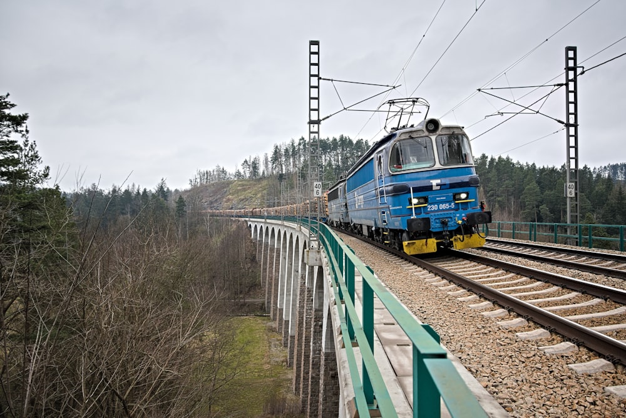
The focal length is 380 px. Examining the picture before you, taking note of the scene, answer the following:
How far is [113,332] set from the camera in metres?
8.05

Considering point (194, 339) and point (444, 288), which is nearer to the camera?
point (444, 288)

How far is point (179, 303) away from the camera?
1191 centimetres

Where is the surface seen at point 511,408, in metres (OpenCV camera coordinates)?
(1.47, 1.48, 2.79)

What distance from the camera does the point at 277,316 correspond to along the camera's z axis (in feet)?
119

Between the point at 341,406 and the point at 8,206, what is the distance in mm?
8557

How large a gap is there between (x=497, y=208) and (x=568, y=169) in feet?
139

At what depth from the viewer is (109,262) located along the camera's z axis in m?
14.3

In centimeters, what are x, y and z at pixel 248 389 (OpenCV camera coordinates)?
(-379, 1068, 2230)

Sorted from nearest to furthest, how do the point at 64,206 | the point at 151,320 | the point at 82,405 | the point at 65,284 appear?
the point at 82,405
the point at 65,284
the point at 151,320
the point at 64,206

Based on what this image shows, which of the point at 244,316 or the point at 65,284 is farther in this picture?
the point at 244,316

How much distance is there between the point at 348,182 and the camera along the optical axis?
17.5m

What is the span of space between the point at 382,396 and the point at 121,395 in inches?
309

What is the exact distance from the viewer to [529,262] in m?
8.98

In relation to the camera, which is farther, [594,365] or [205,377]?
[205,377]

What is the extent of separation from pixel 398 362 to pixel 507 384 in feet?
2.94

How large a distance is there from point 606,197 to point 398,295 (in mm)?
48692

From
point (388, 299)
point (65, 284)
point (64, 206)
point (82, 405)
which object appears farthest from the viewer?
point (64, 206)

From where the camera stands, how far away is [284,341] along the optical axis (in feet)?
100

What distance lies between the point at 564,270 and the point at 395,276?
140 inches

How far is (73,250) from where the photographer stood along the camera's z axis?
11.3 metres

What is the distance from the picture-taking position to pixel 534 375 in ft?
10.7

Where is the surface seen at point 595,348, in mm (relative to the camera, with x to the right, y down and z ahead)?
(2711, 1339, 3625)
